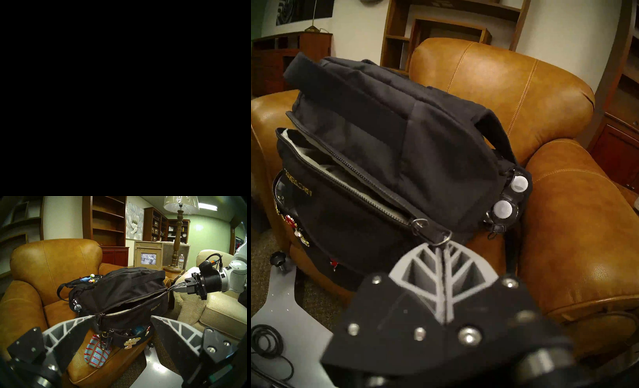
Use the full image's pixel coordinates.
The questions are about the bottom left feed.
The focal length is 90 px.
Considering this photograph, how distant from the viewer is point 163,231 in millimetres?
3641

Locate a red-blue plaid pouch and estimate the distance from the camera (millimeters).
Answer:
[96,352], 289 millimeters

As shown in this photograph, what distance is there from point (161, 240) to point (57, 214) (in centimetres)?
391.3

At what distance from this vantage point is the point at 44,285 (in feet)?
1.879

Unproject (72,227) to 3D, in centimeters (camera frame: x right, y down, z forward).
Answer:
(-89.6, -114.5, 149.0)

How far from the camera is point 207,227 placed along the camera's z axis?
9.059 ft

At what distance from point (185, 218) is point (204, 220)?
80.4 cm

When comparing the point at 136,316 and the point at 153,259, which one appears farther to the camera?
the point at 153,259

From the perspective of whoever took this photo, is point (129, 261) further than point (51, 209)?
Yes

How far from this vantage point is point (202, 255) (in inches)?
40.08

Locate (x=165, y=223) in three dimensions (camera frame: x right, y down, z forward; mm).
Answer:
(1830, -2864, 3558)

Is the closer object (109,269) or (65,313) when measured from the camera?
(65,313)

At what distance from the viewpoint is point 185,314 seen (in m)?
0.709

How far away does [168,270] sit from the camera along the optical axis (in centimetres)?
101.2

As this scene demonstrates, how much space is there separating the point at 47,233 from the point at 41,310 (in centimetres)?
153.6

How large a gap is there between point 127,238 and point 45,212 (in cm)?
199.9

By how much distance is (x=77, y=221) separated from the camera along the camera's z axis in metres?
1.504

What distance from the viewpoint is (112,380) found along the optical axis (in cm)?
46.6
